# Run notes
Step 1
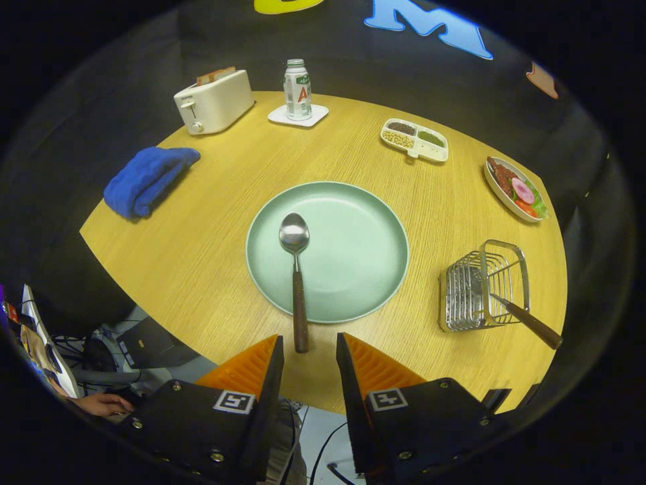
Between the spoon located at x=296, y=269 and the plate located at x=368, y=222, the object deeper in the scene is the plate.
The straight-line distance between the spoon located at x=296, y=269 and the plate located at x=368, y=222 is 129 millimeters.
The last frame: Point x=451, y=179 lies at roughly 378 millimeters from the camera.
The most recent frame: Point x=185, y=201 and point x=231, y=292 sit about 222 millimeters from each other.
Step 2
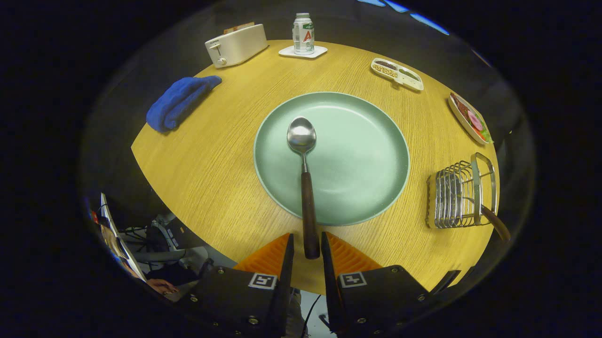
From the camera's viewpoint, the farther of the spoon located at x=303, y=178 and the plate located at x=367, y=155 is the plate.
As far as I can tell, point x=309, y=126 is 206 millimeters from the camera.
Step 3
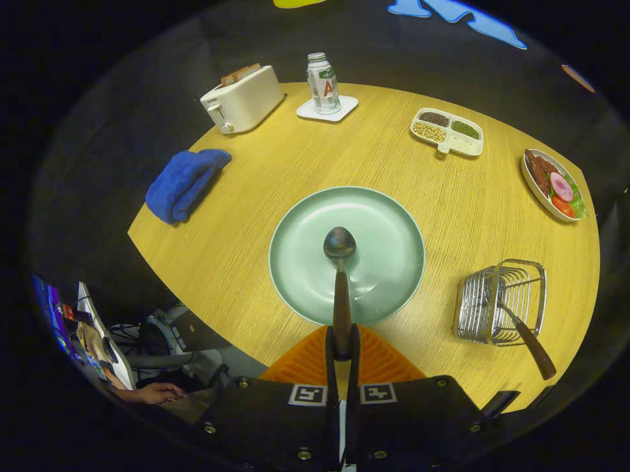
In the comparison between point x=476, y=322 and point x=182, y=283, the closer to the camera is point x=476, y=322.
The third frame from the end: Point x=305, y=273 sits 273 millimeters from the camera.
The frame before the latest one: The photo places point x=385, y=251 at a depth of 159 millimeters.
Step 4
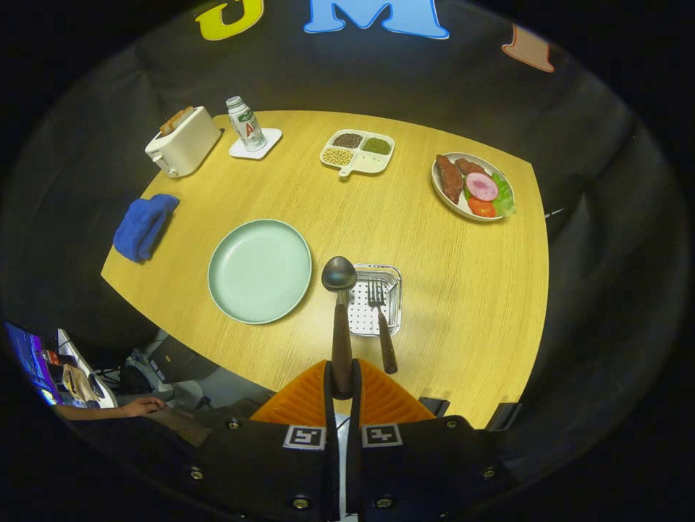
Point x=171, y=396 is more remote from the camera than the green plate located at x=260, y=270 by 570 millimeters.
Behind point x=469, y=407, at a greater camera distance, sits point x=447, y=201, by 129 millimeters.
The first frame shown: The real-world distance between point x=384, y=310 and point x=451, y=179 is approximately 332 millimeters.
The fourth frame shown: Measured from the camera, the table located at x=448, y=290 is 385 millimeters away.
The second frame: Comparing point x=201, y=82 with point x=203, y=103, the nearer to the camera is point x=201, y=82.
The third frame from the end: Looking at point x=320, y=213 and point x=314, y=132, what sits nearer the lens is point x=320, y=213.
